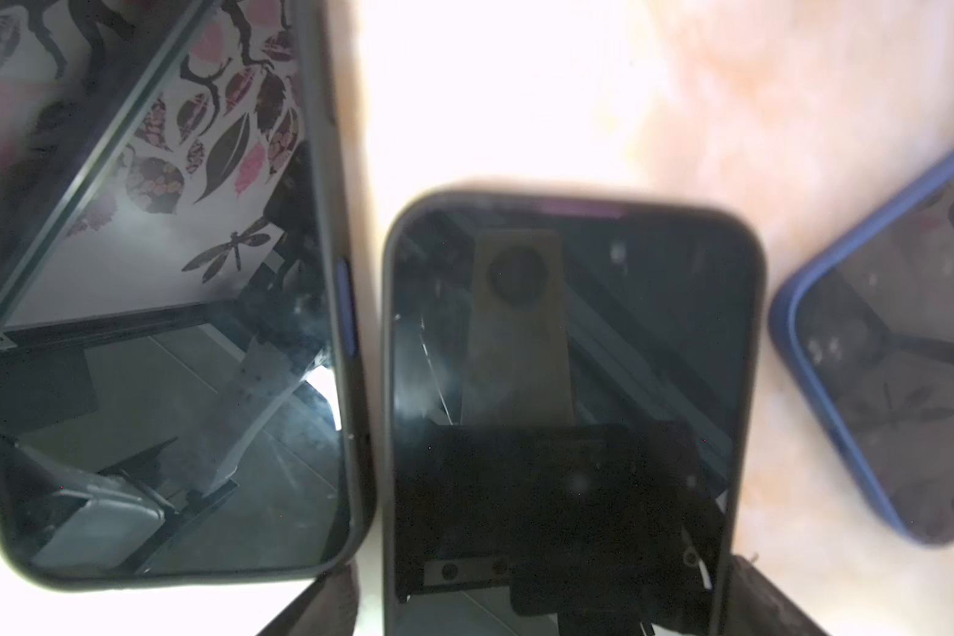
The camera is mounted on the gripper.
Carrying the grey-cased phone at pixel 156,318 to the blue-rimmed phone at pixel 953,354 means a horizontal move to the right in the frame.
Gripper direction (vertical, image) to get away from the grey-cased phone at pixel 156,318: down.
